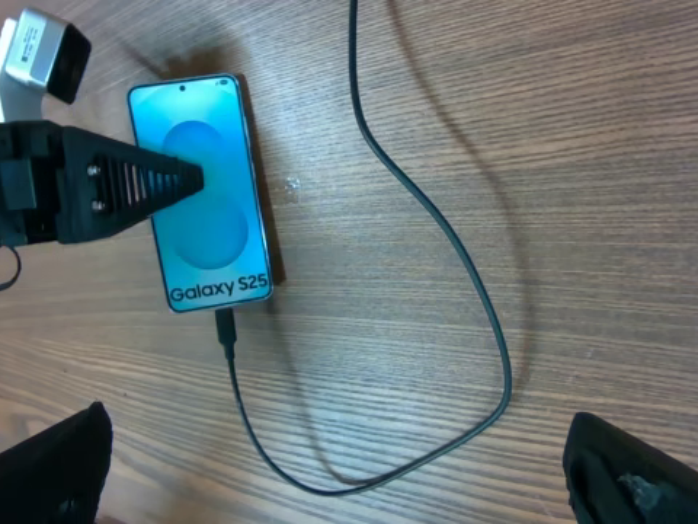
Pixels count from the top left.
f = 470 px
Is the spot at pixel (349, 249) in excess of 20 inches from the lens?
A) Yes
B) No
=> B
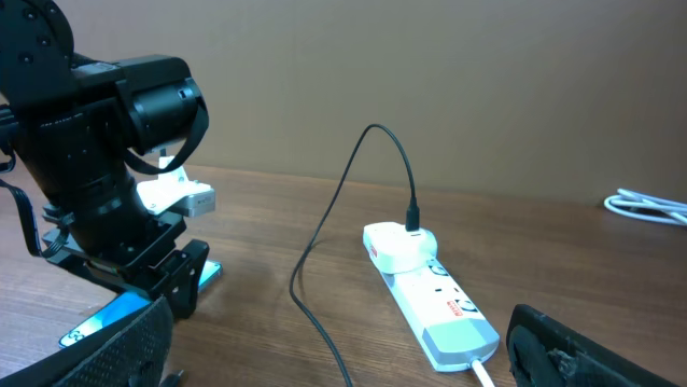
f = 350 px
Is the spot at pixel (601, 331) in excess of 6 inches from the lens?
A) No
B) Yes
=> B
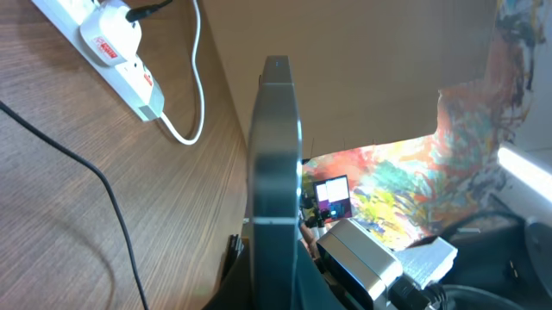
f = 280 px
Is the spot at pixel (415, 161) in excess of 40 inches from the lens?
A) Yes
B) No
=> A
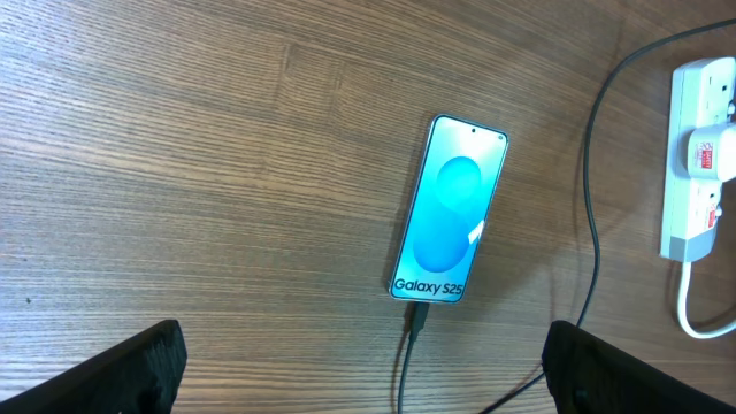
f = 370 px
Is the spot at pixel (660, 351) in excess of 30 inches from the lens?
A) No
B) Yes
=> A
